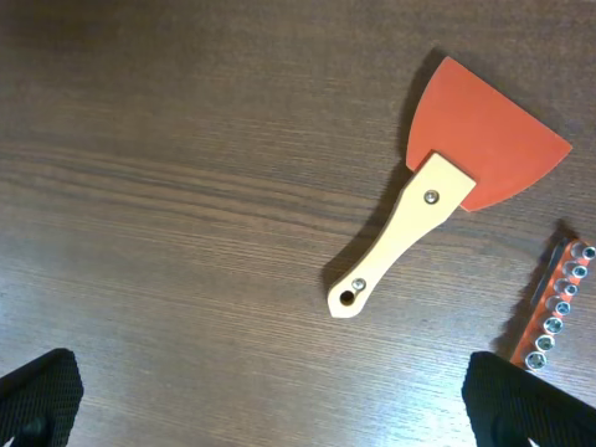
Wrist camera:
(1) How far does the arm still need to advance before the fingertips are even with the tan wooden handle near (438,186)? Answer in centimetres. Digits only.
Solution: 18.0
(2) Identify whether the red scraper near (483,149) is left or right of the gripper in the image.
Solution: right
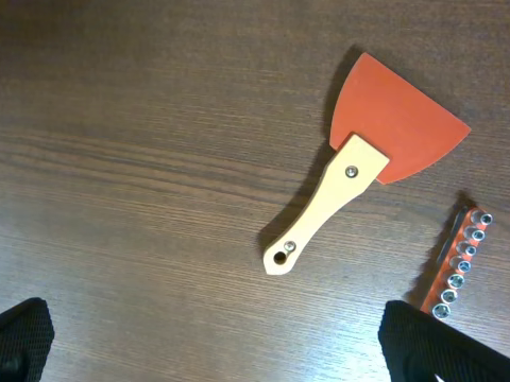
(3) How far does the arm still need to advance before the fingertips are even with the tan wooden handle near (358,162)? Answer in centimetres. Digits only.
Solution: 18.0
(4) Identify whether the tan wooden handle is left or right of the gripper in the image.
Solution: right
